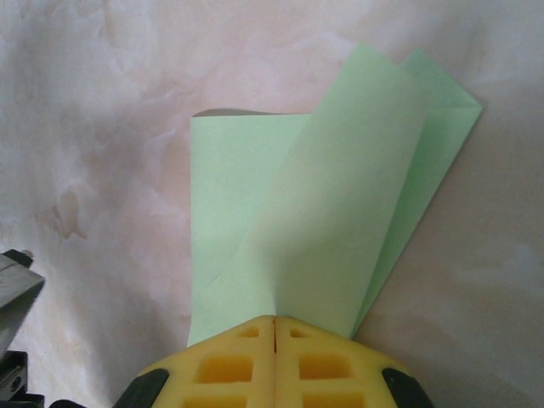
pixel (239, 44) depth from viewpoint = 3.6 inches
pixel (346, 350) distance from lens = 2.8 inches
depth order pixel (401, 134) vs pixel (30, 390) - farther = pixel (30, 390)
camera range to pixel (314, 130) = 3.0 inches
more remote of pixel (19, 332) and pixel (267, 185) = pixel (19, 332)
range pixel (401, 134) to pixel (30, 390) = 14.2 inches
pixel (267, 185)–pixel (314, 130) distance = 0.7 inches
